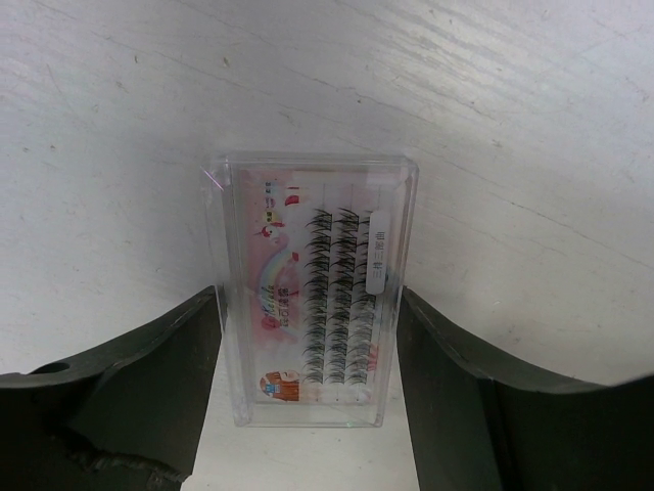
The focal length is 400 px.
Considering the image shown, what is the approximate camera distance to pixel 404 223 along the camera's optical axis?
13.5 centimetres

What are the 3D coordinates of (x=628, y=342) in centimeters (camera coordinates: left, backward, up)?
(-12.4, -16.3, -3.7)

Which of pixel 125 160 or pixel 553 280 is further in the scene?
pixel 553 280

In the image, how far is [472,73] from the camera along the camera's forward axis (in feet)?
0.37

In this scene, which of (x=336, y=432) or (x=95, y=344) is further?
(x=336, y=432)

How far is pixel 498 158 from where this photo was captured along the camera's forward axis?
12.4 centimetres

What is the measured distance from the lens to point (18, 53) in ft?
0.36

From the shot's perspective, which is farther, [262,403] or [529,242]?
[262,403]

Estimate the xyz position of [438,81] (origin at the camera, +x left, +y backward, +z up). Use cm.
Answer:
(-3.2, -11.3, 4.8)

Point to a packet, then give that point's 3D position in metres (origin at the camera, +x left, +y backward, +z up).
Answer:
[312, 291], at (0.006, -0.147, -0.014)

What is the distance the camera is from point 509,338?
16.1 centimetres

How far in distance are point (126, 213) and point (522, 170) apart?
130mm

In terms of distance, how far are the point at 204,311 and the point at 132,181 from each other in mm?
48

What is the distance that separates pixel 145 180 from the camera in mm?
128

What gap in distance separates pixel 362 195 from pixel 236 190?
41mm

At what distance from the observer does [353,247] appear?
0.14 m

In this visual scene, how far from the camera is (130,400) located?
7.6cm

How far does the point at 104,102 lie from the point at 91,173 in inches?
0.94
